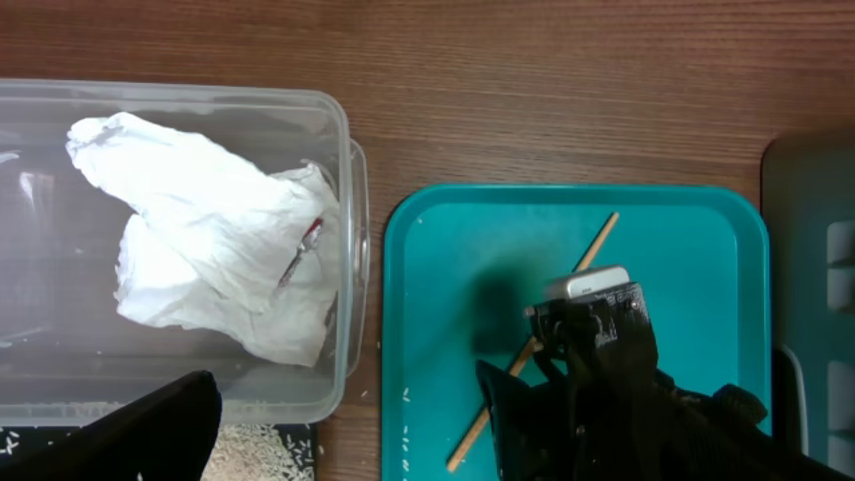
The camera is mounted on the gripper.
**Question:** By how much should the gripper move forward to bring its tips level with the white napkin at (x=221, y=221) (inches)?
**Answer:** 7.8

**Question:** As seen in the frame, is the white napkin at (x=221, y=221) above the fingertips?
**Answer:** yep

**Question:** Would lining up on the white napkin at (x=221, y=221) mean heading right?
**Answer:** nope

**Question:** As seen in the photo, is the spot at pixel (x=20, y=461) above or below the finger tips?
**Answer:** below

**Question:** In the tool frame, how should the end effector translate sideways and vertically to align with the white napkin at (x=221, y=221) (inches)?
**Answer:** left: 5.5; down: 1.7

